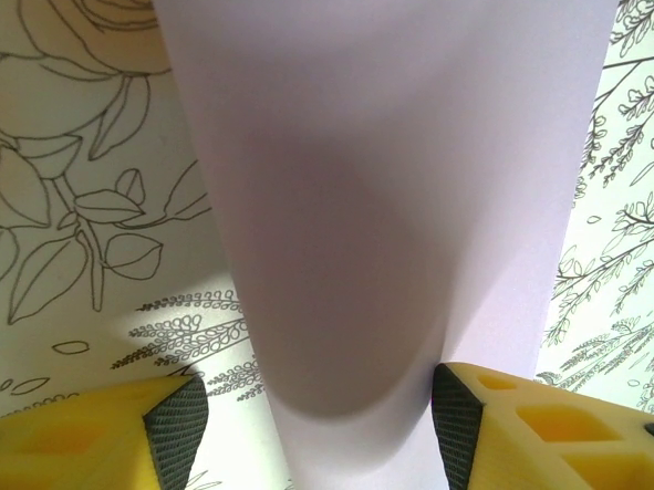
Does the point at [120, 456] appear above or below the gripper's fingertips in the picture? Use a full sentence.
In the picture, the point at [120, 456] is below the gripper's fingertips.
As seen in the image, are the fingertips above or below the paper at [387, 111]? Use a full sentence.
The fingertips appear below the paper at [387, 111] in the image.
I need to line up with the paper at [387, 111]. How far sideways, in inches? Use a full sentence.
Measured sideways from the fingers, the position of the paper at [387, 111] is 0.5 inches right.
